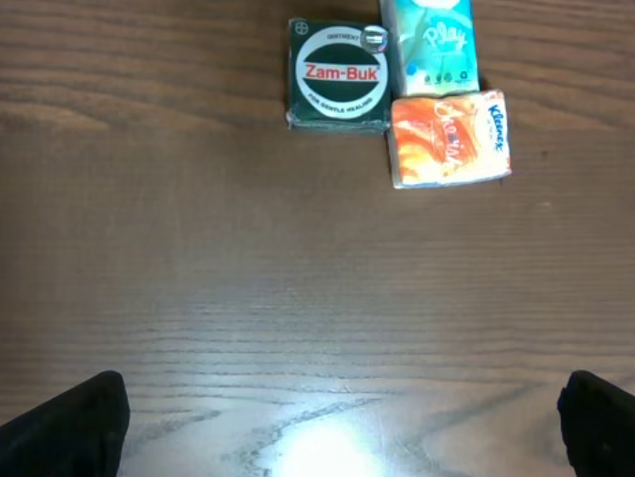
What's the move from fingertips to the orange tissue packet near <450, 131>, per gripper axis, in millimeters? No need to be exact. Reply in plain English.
66mm to the right, 12mm up and 204mm forward in the gripper frame.
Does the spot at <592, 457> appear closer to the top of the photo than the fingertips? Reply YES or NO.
NO.
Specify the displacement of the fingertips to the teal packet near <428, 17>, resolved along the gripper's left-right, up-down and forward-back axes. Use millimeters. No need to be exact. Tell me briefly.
52mm to the right, 75mm up and 228mm forward, gripper frame.
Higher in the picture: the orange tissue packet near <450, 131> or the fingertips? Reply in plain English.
The orange tissue packet near <450, 131> is higher in the picture.
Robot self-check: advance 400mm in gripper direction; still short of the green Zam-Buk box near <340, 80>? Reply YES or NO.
NO.
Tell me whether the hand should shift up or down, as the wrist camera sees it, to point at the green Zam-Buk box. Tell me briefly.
Up in the wrist-cam view.
